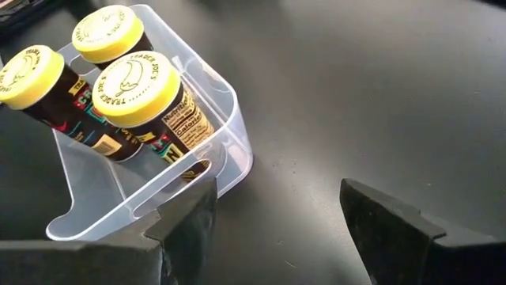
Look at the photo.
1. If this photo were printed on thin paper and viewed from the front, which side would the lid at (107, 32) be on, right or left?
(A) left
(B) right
(A)
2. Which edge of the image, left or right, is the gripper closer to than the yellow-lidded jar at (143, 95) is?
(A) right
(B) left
(A)
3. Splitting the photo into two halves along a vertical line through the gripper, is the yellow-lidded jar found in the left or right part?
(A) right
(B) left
(B)
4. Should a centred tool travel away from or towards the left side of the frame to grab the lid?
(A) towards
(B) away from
(A)
